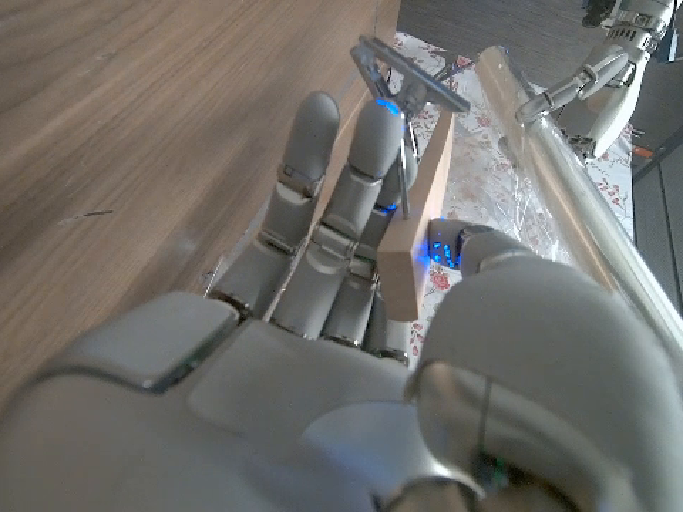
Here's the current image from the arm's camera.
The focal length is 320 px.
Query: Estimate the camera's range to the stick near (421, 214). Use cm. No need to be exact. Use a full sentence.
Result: The camera sees the stick near (421, 214) at a depth of 13 cm.
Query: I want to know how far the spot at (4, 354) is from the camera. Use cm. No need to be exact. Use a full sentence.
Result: Along the camera's viewing axis, the spot at (4, 354) is 22 cm out.
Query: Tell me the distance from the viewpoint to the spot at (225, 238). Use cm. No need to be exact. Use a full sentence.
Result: From the viewpoint of this photo, the spot at (225, 238) is 42 cm away.
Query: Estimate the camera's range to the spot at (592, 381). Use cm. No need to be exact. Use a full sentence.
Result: Looking through the camera, the spot at (592, 381) is about 4 cm away.
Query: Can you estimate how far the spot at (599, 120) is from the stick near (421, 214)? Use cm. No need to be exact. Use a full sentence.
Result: Between the stick near (421, 214) and the spot at (599, 120), the distance is 35 cm.
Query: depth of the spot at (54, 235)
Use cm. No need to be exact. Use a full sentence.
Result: The range from the camera to the spot at (54, 235) is 23 cm.
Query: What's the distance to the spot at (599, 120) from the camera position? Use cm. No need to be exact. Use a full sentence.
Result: The range from the camera to the spot at (599, 120) is 33 cm.
